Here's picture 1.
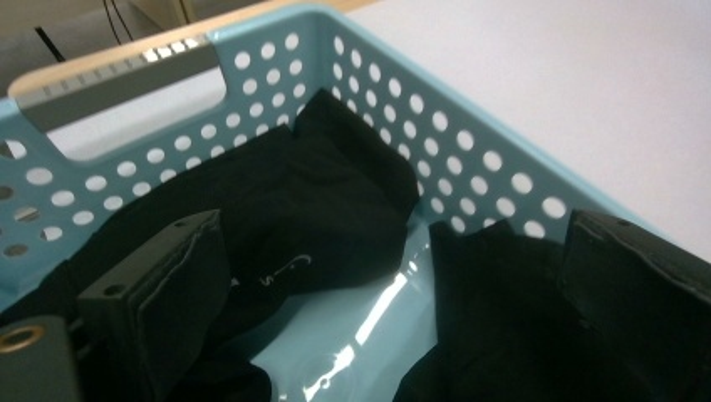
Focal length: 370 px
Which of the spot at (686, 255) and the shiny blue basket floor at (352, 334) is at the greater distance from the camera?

shiny blue basket floor at (352, 334)

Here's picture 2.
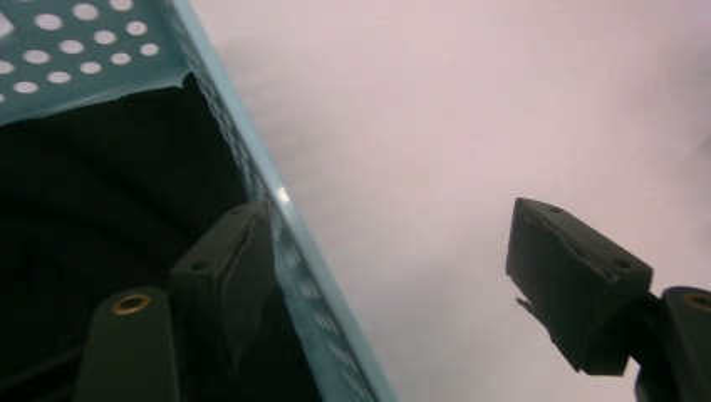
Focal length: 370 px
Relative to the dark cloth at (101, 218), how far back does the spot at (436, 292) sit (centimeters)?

3.7

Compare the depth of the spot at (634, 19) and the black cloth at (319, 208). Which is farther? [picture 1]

spot at (634, 19)

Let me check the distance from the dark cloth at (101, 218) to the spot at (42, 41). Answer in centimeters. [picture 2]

8.3

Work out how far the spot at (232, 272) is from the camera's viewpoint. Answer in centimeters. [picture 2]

7.1

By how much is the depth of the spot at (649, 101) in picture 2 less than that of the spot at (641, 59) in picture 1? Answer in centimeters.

5.0

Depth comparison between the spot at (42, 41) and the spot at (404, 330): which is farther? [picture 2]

spot at (404, 330)

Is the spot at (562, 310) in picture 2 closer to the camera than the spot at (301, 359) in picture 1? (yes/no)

yes

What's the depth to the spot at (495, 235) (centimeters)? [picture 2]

23.5

